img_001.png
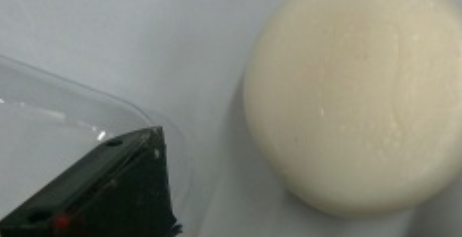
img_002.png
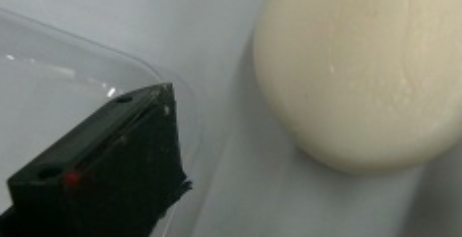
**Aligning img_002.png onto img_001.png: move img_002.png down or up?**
down

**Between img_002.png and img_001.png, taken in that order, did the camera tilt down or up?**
up

